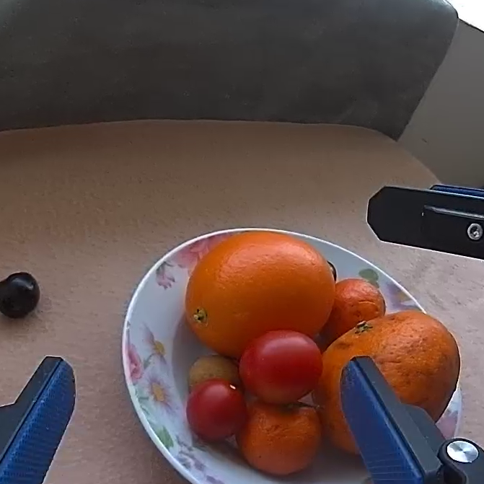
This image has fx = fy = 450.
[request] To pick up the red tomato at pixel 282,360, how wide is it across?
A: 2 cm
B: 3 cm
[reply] B
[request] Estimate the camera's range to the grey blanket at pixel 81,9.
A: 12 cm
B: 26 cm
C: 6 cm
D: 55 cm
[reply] B
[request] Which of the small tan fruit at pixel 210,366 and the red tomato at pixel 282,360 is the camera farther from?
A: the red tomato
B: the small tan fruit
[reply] B
